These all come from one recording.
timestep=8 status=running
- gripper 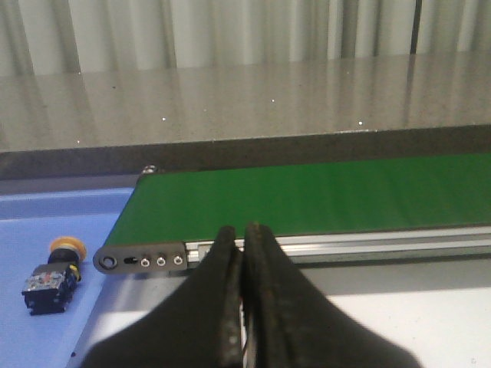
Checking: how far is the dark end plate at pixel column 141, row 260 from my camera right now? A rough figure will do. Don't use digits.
Thirty-three centimetres
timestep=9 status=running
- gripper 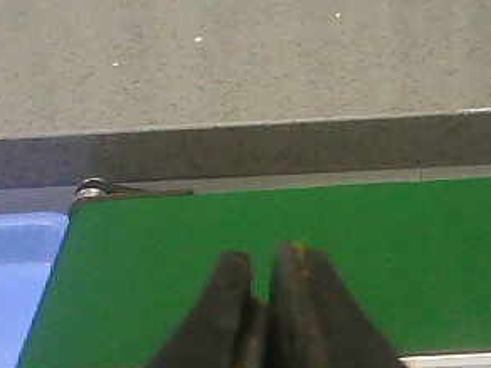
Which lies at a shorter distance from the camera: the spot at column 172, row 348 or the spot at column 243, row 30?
The spot at column 172, row 348
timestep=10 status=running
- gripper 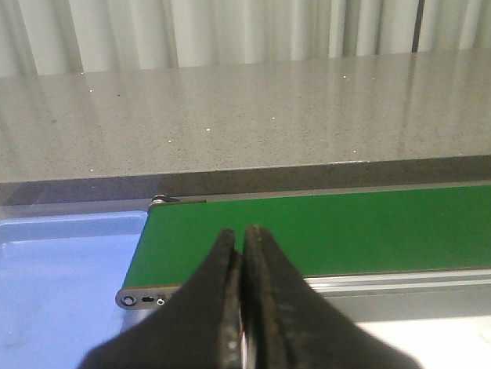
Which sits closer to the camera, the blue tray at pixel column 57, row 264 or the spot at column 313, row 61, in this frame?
The blue tray at pixel column 57, row 264
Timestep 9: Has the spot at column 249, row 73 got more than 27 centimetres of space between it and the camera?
Yes
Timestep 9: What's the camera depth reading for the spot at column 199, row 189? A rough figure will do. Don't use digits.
Fifty-eight centimetres
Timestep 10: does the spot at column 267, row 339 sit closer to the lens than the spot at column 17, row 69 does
Yes
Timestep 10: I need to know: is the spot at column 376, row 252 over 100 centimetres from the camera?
No
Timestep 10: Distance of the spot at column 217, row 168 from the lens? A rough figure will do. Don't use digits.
Fifty-six centimetres
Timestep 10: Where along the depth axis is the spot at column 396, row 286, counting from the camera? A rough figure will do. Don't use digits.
Forty centimetres
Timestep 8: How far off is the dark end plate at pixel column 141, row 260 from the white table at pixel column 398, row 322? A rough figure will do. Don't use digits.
Twenty-three centimetres
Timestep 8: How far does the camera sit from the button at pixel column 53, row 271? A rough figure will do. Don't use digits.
Thirty-seven centimetres
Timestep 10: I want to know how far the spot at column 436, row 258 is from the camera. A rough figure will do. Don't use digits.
Forty-one centimetres
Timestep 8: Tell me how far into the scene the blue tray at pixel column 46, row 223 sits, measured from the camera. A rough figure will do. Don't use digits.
Fifty-one centimetres
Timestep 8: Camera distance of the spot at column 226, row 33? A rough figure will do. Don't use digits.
One hundred nine centimetres
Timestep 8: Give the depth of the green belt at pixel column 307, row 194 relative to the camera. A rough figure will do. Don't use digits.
Forty centimetres
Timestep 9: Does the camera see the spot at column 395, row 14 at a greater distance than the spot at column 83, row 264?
Yes
